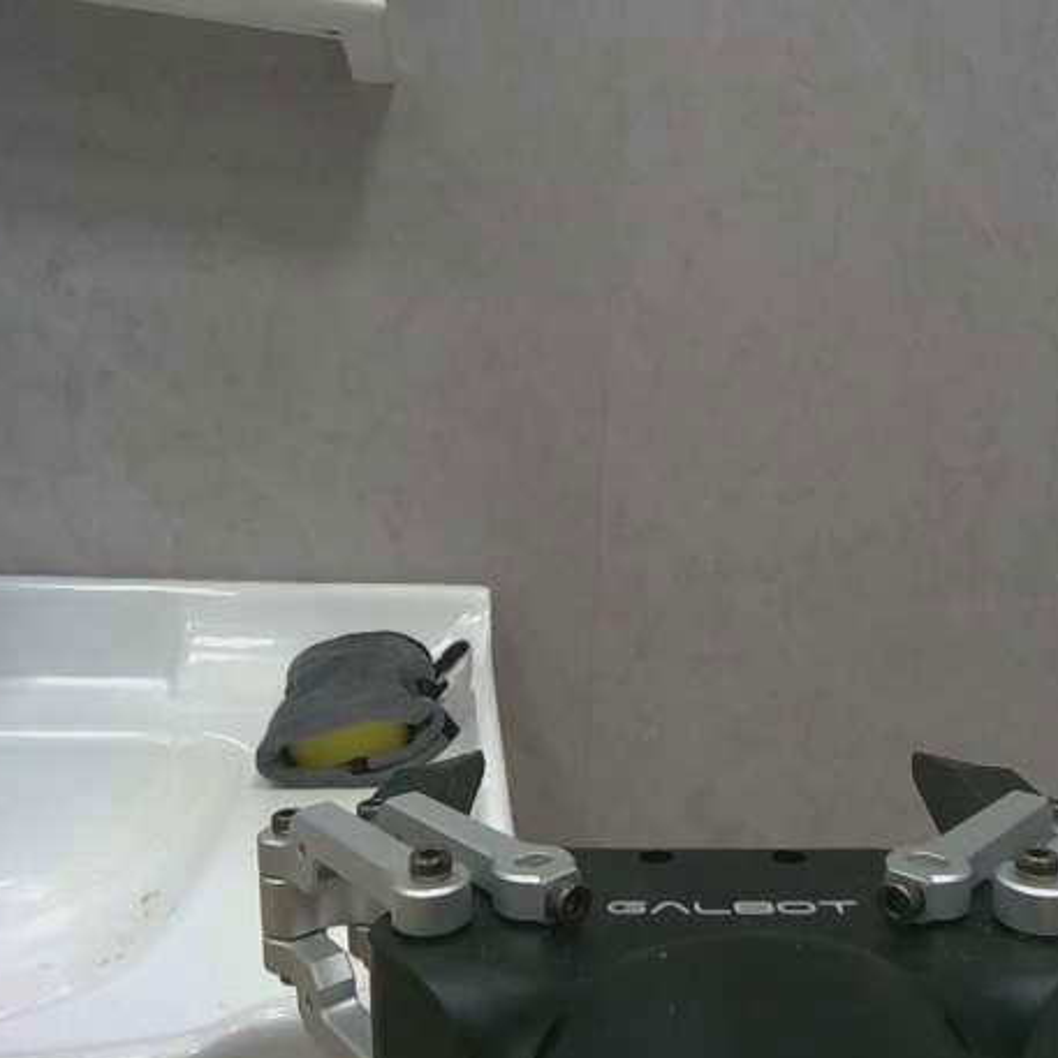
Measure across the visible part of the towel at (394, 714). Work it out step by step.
Physical span ≈ 10.2 cm
Edge pixels: (280, 702), (459, 722)
Span in the image = √((459 - 280)² + (722 - 702)²) = 180 px
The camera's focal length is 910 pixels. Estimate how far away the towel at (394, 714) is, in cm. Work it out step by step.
Depth = focal length × physical span / span in the image = 910 × 10.2 / 180 = 51.6 cm
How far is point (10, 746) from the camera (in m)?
0.55
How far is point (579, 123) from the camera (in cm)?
67.5
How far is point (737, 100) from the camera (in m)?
0.70
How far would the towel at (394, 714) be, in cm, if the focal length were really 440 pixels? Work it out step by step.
Depth = focal length × physical span / span in the image = 440 × 10.2 / 180 = 24.9 cm
